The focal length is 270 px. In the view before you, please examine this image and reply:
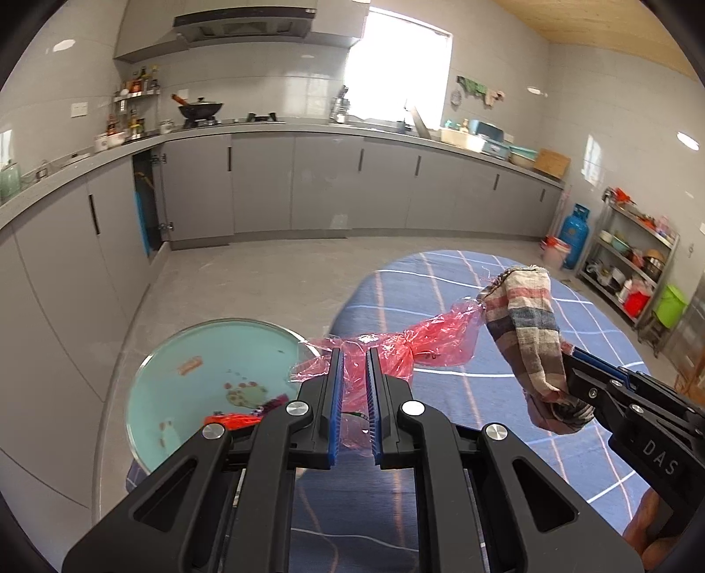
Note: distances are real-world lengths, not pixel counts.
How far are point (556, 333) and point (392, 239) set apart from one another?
1947 millimetres

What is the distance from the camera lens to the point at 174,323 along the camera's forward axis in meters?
1.05

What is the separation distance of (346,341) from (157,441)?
0.28 metres

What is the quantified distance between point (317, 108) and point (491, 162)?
4.884 feet

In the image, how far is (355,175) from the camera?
65.97 inches

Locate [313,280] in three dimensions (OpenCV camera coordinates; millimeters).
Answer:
(-215, -51, 1487)

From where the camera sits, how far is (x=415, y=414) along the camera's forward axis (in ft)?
0.25

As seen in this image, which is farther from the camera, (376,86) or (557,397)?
(376,86)

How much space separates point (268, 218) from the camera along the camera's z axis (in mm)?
1678

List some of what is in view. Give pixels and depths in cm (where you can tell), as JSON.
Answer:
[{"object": "crumpled red-tinted clear plastic bag", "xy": [397, 348]}, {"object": "round teal bin", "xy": [212, 375], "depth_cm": 33.6}, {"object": "rag", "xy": [525, 322], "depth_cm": 13.3}, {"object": "metal shelf rack", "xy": [630, 260]}, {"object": "blue gas cylinder", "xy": [574, 234], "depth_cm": 200.7}]

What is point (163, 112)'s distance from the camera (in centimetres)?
135.7

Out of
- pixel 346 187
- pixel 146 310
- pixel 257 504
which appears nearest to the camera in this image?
pixel 257 504

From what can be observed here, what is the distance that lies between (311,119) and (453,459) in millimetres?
2282

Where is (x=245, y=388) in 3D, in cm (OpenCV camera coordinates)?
(-16.5, 15.0, 37.4)

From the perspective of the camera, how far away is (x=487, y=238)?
2381 millimetres

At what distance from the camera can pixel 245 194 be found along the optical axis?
1527 mm

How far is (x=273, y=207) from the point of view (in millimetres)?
1641
